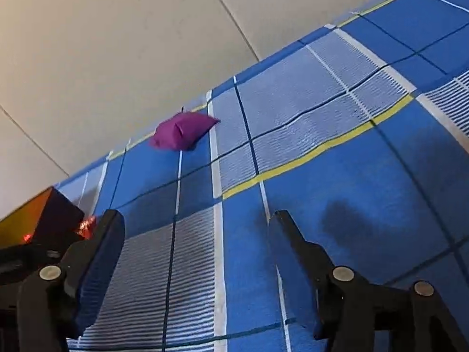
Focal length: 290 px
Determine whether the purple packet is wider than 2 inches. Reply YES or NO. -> NO.
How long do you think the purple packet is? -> Maybe 2.2 inches.
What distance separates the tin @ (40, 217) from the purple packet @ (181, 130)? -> They're about 7.2 inches apart.
